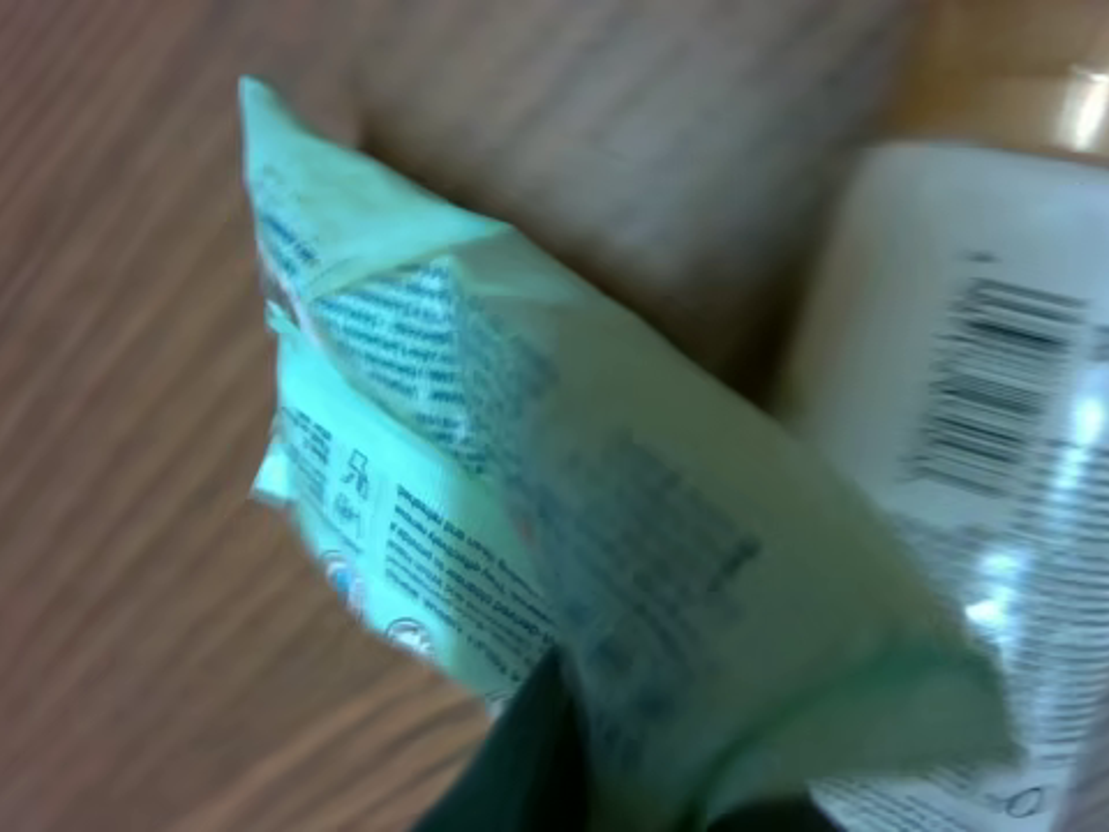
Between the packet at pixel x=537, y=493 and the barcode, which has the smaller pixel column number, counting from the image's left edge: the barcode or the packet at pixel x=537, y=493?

The packet.

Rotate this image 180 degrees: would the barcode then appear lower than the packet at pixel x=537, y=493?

Yes.

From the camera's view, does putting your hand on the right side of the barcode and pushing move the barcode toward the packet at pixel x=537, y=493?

Yes.

